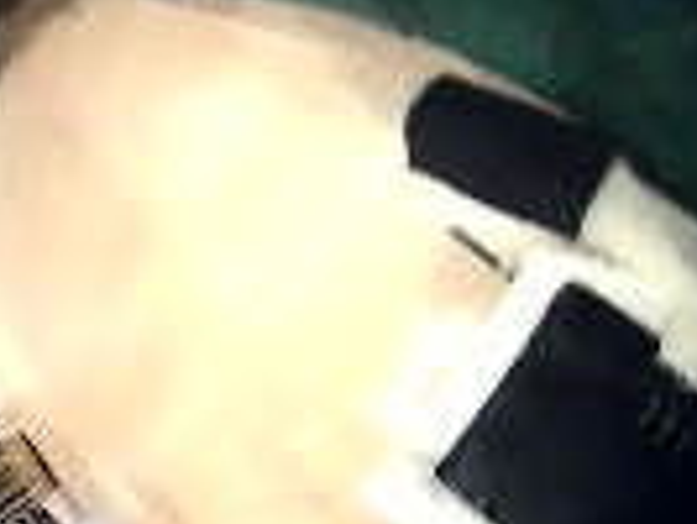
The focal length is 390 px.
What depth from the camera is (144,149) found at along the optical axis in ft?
0.37

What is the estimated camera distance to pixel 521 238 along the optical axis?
7.4cm

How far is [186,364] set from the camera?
13.4 cm

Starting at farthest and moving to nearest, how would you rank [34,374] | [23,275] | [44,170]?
1. [34,374]
2. [23,275]
3. [44,170]

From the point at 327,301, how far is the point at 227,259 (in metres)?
0.03

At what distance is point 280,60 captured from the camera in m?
0.09

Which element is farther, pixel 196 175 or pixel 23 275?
pixel 23 275

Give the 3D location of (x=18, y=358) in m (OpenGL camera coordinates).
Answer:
(-0.272, -0.061, -0.252)

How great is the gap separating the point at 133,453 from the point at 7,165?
17.7cm

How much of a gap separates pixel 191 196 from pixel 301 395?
0.07 m

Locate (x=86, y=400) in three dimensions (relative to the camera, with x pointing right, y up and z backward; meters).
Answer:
(-0.162, -0.076, -0.199)

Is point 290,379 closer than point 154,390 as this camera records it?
Yes

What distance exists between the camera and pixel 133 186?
12.0 cm

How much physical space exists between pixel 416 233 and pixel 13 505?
0.52m

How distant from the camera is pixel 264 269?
104 millimetres

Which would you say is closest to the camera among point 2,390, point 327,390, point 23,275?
point 327,390

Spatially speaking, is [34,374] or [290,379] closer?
[290,379]

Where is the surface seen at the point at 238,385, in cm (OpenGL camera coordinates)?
(-3.7, -4.0, -12.3)

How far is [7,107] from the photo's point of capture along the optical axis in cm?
14.9

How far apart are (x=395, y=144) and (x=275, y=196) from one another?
0.104 ft

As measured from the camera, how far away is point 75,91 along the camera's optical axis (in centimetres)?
12.2

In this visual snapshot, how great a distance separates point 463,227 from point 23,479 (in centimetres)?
51.9

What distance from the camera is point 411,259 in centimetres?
8.5
